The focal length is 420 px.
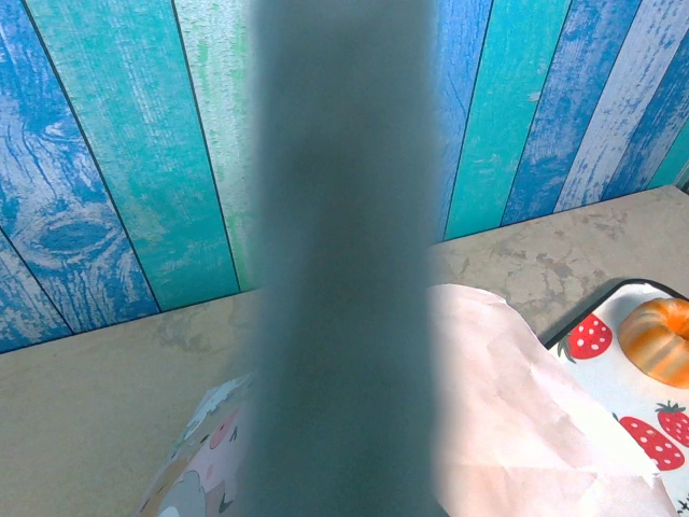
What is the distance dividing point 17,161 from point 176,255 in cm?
16.2

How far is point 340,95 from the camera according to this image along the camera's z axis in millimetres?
270

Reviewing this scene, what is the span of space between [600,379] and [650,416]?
50mm

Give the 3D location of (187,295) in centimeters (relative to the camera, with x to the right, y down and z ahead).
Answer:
(-18.8, 4.3, 49.7)

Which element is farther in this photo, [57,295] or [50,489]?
[57,295]

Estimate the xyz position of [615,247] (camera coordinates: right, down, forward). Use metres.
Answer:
(0.365, -0.016, 0.566)

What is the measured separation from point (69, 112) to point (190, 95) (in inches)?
3.72

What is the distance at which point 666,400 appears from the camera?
15.96 inches

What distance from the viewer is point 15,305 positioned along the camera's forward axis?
0.426m

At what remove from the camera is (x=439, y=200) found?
1.773 feet

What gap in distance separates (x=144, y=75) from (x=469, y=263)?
41.0 centimetres

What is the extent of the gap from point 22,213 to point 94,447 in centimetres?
21.8

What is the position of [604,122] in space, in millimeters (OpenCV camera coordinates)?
(341, -181, 550)

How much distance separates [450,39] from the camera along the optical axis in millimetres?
404

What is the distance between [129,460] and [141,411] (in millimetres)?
44

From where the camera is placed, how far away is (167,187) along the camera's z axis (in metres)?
0.404

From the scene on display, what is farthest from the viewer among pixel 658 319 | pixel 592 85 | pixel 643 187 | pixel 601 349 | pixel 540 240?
pixel 643 187

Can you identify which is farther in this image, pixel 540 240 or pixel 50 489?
pixel 540 240

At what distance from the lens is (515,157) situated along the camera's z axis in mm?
537

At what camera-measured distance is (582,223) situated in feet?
1.968

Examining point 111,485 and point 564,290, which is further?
point 564,290

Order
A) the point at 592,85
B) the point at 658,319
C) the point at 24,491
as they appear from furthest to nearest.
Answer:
the point at 592,85
the point at 658,319
the point at 24,491

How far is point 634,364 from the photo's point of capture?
0.430 metres
